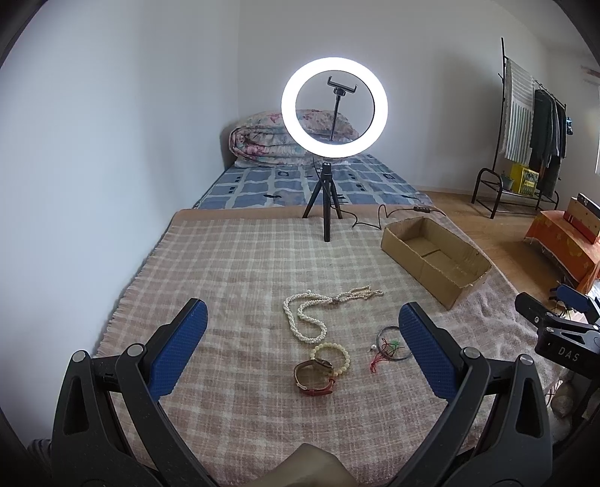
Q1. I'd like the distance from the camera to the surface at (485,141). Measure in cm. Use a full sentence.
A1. The surface at (485,141) is at a depth of 162.5 cm.

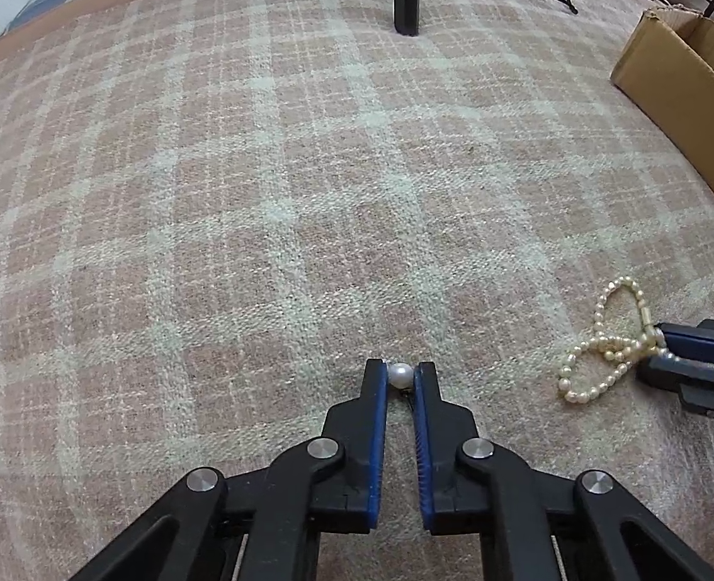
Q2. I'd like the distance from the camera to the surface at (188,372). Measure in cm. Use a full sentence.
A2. The surface at (188,372) is at a depth of 12.1 cm.

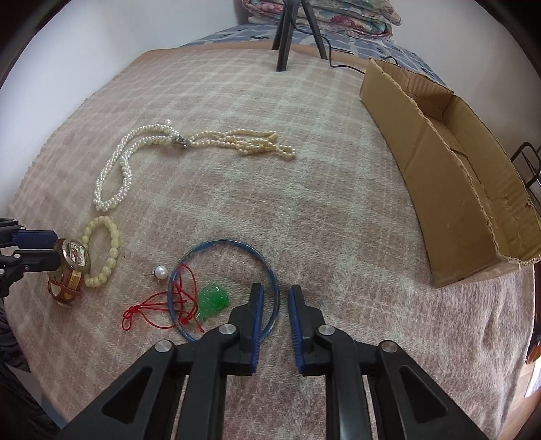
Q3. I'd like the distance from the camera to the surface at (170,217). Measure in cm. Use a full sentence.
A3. The surface at (170,217) is at a depth of 13.9 cm.

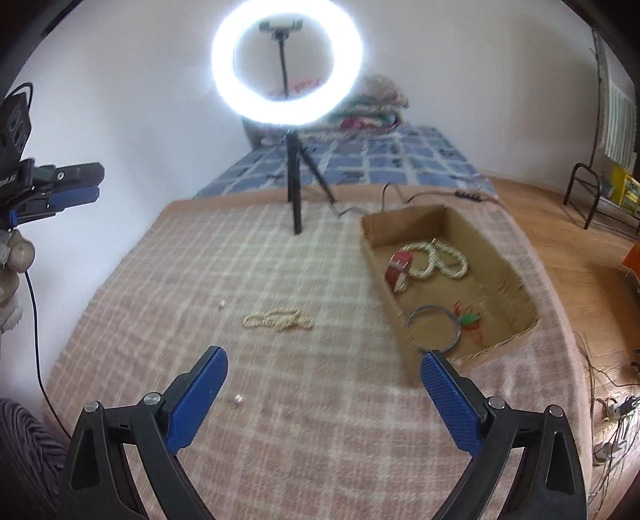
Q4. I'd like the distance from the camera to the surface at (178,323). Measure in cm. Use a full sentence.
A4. The surface at (178,323) is at a depth of 34.3 cm.

